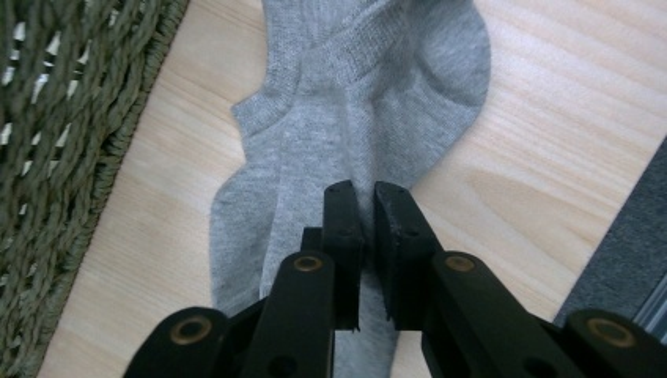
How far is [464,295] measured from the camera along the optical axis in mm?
61

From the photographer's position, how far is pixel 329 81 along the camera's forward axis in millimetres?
96

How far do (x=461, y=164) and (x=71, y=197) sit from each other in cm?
15.1

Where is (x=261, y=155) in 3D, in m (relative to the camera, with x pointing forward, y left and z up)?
(0.126, 0.026, 0.013)

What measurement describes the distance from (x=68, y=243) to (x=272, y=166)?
0.092m

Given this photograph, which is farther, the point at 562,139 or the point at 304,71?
the point at 562,139

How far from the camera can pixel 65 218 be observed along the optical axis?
12.9 cm

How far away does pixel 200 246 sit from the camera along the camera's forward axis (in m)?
0.149

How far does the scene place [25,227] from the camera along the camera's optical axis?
0.374 feet

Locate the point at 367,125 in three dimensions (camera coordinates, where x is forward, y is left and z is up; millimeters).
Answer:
(92, -10, 17)

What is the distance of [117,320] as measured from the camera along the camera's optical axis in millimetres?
156

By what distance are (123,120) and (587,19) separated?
18.3 centimetres

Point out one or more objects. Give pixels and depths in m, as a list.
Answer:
- grey sock (315,156): 0.106 m
- dark floor (630,229): 0.756 m

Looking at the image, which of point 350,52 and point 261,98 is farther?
point 261,98

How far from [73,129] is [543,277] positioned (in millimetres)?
184

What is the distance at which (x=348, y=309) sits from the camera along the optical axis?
0.255 feet

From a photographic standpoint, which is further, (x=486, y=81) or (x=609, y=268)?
(x=609, y=268)

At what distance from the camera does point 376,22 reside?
0.087 m
